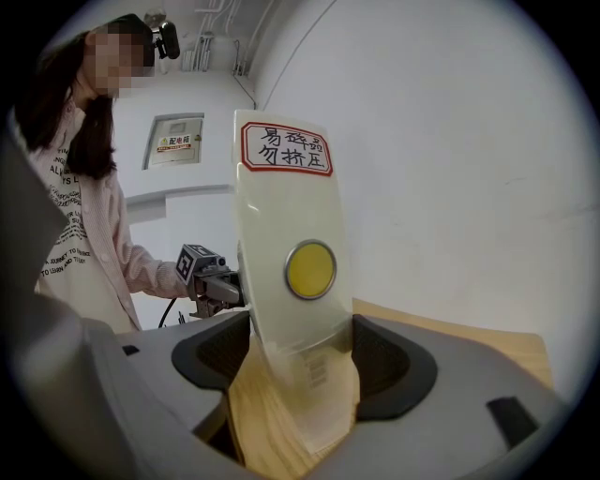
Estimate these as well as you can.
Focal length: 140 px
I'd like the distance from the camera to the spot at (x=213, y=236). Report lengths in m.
Roughly 0.861 m from the viewpoint.
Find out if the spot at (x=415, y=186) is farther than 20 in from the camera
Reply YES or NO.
NO
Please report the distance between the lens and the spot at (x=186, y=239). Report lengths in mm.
774 mm, roughly.
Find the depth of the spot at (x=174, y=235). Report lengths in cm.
Roughly 74.2 cm from the viewpoint.
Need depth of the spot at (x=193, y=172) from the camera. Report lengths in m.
Depth: 0.783 m.
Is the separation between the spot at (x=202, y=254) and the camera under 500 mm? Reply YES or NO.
YES
